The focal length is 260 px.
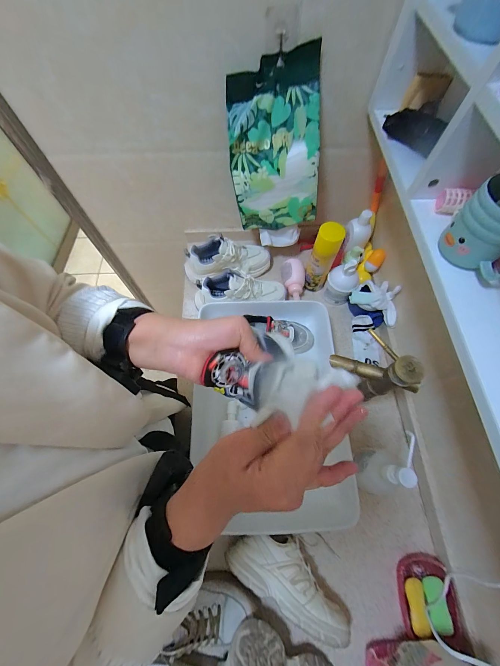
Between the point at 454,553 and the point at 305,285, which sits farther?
the point at 305,285

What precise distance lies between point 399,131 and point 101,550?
2.365ft

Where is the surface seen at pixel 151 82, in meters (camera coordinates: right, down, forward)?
(-0.196, -0.501, 0.513)

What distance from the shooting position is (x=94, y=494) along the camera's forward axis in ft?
0.678

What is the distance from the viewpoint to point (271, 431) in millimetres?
187

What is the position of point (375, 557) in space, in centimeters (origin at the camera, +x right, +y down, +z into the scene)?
(26.0, 46.6, 53.3)

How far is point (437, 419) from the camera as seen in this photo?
558 millimetres

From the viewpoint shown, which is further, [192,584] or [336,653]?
[336,653]

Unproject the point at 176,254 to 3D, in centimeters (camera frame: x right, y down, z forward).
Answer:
(-26.6, -28.4, 92.9)

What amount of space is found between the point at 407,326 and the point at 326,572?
1.916ft

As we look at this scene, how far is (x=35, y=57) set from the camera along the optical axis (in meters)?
0.478

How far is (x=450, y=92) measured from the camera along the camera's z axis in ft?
1.465

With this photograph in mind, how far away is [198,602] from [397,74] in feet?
3.319

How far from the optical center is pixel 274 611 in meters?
0.518

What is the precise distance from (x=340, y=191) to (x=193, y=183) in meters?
0.402

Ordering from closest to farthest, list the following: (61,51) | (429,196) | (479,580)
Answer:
(479,580) < (429,196) < (61,51)

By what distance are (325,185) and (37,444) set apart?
79.0 centimetres

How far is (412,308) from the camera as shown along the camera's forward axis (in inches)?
25.55

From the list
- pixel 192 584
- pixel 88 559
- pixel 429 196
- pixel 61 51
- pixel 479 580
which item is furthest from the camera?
pixel 61 51

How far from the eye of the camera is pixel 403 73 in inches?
17.74

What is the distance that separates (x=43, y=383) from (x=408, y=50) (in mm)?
697

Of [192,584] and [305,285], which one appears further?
[305,285]

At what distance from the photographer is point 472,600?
0.475 meters
